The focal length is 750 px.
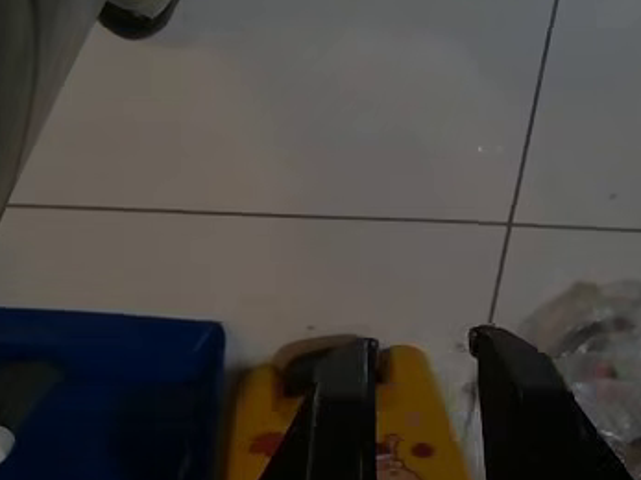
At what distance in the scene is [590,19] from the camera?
594 mm

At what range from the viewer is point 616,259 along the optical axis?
2.222 ft

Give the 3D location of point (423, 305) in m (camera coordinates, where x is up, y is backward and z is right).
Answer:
(-0.061, -0.695, 0.097)

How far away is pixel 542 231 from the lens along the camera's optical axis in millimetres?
668

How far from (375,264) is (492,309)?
0.119 meters

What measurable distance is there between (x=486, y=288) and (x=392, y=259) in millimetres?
94

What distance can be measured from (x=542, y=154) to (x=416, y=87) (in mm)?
128

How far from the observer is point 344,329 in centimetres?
70.5

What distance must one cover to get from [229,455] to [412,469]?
6.38 inches

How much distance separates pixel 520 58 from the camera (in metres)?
0.607

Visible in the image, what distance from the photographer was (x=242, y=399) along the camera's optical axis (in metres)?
0.690

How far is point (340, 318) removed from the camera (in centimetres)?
70.1

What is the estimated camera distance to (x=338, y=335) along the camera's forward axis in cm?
70.7

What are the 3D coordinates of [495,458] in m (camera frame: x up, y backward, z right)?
(-0.026, -0.089, 0.021)

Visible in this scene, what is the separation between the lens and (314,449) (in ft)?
0.268

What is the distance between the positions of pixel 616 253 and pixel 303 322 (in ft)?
0.969

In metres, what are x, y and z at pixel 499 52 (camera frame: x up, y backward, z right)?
(0.154, -0.604, 0.147)

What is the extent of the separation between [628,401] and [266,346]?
0.347 meters
